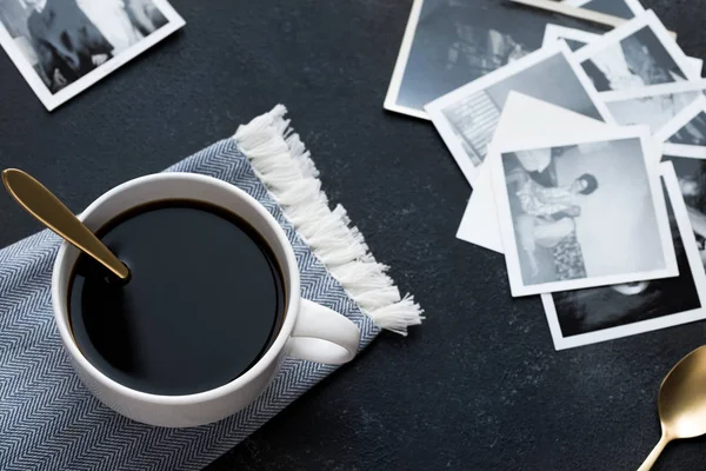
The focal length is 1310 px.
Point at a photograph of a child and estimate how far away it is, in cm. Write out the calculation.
Location: (583, 216)
Endpoints: (498, 211), (667, 220)
Span in pixels = √((667 - 498)² + (220 - 211)²) = 169 px
Actual span ≈ 8.1 cm
Distance = focal length × actual span / span in pixels = 1310 × 8.1 / 169 = 62.8 cm
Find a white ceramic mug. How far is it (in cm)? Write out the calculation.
Location: (242, 390)
Endpoints: (64, 244), (344, 362)
Span in pixels = √((344 - 64)² + (362 - 244)²) = 304 px
Actual span ≈ 11.7 cm
Distance = focal length × actual span / span in pixels = 1310 × 11.7 / 304 = 50.4 cm
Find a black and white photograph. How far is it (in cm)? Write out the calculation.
Location: (493, 91)
Endpoints: (439, 131), (583, 72)
Span in pixels = √((583 - 439)² + (131 - 72)²) = 156 px
Actual span ≈ 7.7 cm
Distance = focal length × actual span / span in pixels = 1310 × 7.7 / 156 = 64.7 cm
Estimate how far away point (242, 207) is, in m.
0.514
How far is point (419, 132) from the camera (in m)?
0.636
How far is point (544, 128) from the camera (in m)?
0.642
